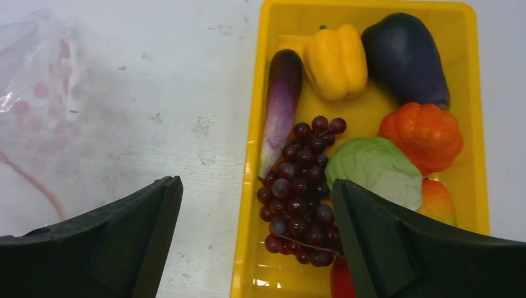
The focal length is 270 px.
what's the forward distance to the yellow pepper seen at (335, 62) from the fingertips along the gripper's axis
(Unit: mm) around 183 mm
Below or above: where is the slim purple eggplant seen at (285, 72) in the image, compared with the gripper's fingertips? above
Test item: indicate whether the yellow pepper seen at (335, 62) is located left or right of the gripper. right
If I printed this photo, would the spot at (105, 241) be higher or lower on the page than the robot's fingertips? lower
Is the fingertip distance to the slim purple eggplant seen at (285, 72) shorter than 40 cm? yes
